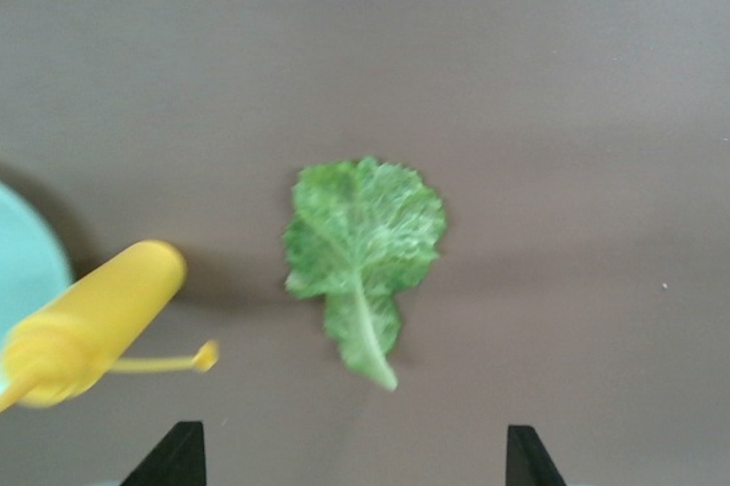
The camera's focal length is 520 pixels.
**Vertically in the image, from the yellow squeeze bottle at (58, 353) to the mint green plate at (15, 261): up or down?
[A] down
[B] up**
B

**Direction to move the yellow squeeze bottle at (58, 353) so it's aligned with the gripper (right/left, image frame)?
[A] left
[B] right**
B

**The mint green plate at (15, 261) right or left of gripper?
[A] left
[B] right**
A

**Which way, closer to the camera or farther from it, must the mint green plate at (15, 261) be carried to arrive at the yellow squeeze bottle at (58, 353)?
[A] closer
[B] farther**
A

